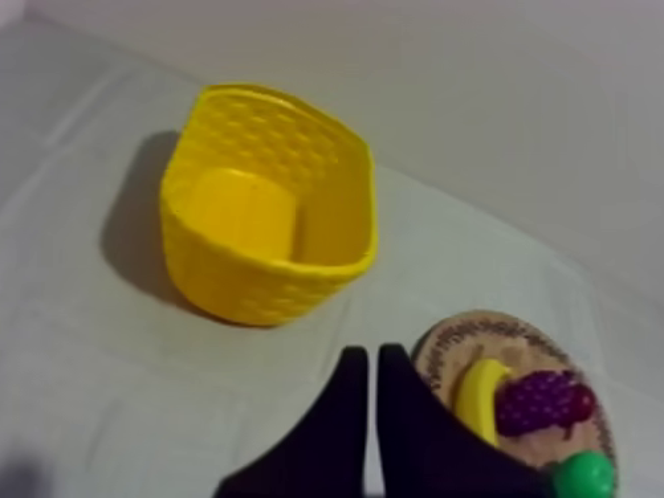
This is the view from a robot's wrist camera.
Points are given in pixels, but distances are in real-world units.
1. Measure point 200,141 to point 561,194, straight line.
I'd say 21.7 inches.
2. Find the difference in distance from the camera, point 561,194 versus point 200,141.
That's about 9.2 inches.
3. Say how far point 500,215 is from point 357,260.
About 17.3 inches, straight-line.
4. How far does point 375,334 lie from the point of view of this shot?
21.3 inches.
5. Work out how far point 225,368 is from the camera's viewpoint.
The camera is 17.1 inches from point 225,368.
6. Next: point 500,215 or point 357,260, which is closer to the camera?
Point 357,260 sits closer.
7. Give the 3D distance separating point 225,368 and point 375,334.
Close to 6.9 inches.
